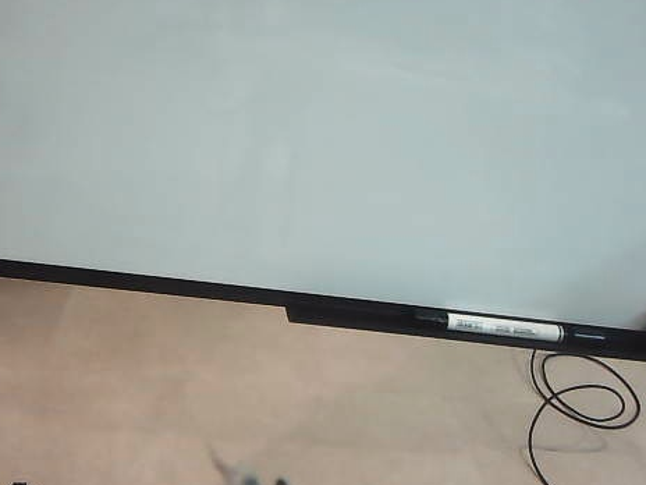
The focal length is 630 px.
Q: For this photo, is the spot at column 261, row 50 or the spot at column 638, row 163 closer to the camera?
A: The spot at column 261, row 50
